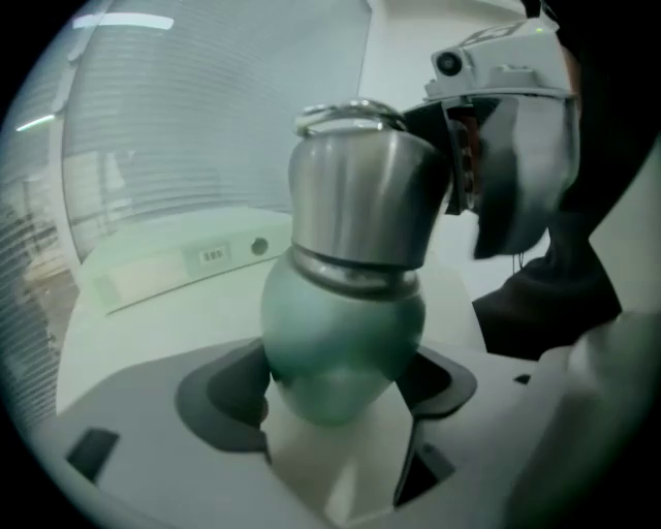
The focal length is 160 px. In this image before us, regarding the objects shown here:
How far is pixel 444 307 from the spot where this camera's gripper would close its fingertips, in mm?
184

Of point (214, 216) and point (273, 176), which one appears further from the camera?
point (273, 176)

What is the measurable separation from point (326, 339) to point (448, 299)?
253mm

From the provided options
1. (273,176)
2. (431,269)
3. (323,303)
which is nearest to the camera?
(323,303)

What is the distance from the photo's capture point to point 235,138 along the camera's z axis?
12.73 inches

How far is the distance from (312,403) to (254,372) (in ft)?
0.145

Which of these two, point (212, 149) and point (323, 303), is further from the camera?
point (212, 149)

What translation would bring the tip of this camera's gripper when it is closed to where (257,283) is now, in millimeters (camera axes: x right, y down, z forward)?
(-104, -26, 81)

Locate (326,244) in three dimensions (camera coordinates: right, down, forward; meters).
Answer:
(-0.002, -0.007, 0.061)

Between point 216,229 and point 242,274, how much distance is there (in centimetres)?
7.3

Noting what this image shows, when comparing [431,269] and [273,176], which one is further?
[273,176]

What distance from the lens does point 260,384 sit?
81mm

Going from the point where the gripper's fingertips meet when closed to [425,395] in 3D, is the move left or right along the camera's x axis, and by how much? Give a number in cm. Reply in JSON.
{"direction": "right", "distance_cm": 4.8}

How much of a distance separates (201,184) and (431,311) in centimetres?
55.3

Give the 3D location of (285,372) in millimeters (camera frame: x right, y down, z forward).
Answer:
(-26, 62, 76)

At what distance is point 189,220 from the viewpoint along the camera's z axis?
220 mm

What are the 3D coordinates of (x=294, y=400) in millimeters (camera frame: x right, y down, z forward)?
(-26, 98, 88)

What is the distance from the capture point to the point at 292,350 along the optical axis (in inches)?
2.66

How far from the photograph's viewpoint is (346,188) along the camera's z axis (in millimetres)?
51

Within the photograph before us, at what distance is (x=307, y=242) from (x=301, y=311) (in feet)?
0.096

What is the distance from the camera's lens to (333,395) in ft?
0.242

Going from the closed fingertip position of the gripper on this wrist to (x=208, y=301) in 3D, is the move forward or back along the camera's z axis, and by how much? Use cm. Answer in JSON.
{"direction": "forward", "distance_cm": 3.5}

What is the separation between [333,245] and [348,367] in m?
0.055

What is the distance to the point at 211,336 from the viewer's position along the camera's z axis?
110 millimetres

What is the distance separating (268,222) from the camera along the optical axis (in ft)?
0.794

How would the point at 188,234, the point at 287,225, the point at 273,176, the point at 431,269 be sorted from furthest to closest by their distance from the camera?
the point at 273,176 → the point at 431,269 → the point at 287,225 → the point at 188,234

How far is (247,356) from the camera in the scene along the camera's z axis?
73mm
